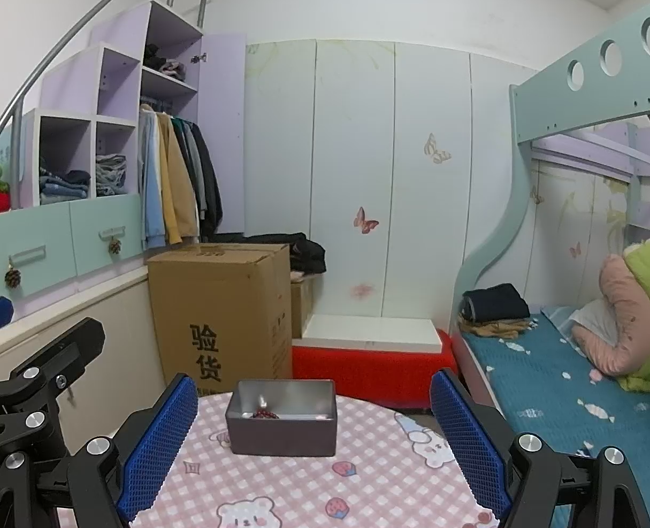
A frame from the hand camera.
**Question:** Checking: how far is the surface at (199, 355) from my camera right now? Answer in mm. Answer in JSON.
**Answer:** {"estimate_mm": 1090}

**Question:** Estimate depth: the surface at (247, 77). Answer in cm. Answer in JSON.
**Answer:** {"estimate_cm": 154.9}

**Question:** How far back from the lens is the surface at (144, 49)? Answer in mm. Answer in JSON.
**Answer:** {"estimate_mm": 1085}

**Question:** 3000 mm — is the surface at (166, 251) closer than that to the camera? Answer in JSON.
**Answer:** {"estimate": true}

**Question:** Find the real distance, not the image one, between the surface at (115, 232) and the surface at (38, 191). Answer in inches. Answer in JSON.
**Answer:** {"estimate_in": 14.5}

